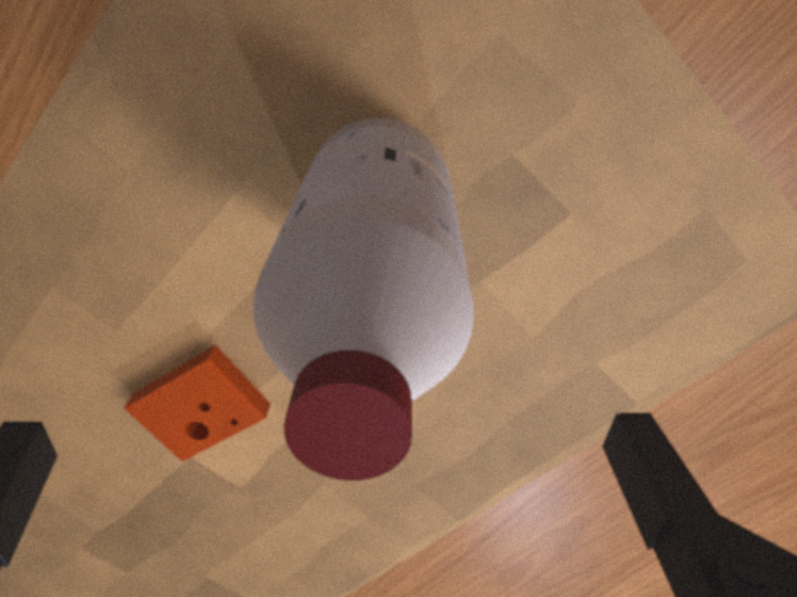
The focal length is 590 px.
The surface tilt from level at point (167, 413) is 0 deg.
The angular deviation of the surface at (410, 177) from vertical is 0 deg.
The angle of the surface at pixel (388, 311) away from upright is 32 deg.
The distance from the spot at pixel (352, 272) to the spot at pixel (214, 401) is 8 inches.
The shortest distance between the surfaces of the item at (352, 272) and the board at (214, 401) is 4 inches.
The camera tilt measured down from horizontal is 61 deg.
